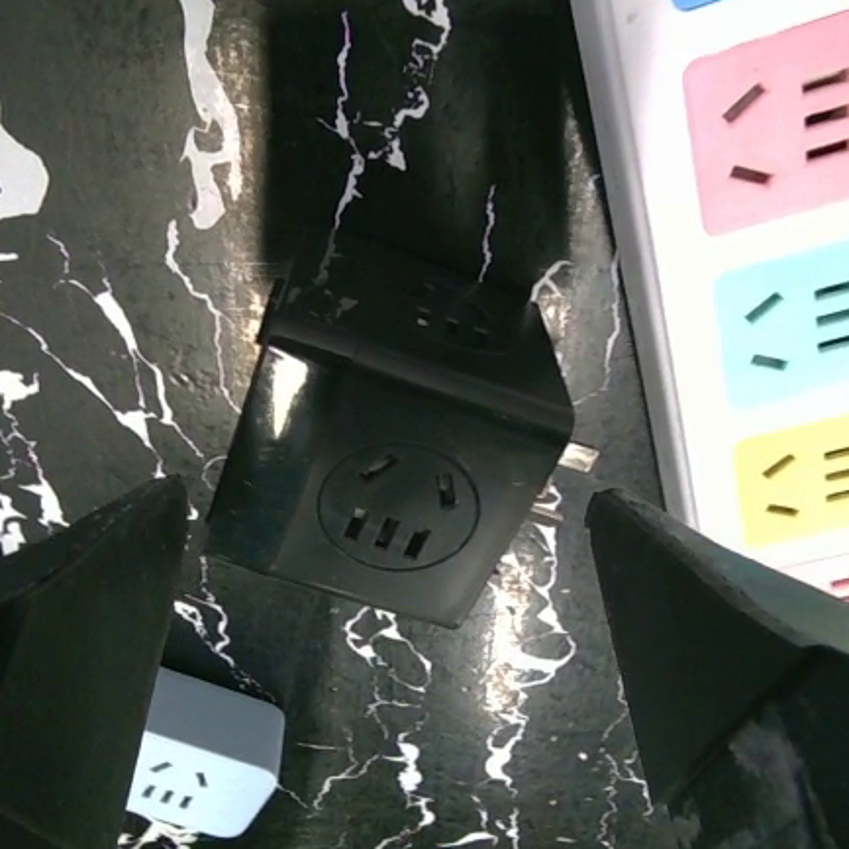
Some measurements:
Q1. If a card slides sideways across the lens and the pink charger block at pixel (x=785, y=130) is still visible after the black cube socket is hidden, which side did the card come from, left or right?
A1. left

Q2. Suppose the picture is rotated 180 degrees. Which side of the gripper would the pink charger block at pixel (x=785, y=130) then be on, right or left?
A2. left

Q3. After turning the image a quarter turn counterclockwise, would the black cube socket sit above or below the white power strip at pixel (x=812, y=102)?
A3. below

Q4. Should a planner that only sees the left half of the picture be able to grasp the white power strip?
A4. no

